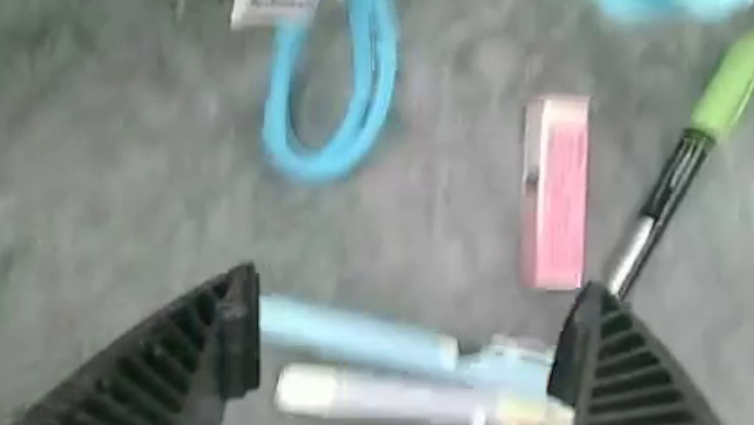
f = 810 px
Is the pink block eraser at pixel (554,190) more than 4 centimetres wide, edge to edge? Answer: no
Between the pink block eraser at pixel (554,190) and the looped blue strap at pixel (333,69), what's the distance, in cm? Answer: A straight line from the pink block eraser at pixel (554,190) to the looped blue strap at pixel (333,69) would be 8.1 centimetres long.
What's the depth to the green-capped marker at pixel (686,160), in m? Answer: The green-capped marker at pixel (686,160) is at a depth of 0.285 metres.
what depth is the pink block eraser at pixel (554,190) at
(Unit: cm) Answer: Looking through the camera, the pink block eraser at pixel (554,190) is about 26.3 centimetres away.
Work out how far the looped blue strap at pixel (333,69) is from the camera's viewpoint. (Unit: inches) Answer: The depth of the looped blue strap at pixel (333,69) is 10.3 inches.
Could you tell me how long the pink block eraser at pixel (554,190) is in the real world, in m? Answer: At its longest, the pink block eraser at pixel (554,190) measures roughly 0.063 metres.
